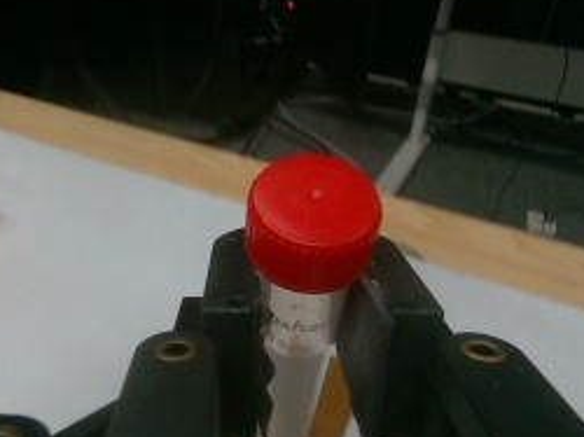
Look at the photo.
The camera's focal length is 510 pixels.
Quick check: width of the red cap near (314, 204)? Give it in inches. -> approximately 0.7 inches
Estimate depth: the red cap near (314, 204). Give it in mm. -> approximately 68 millimeters
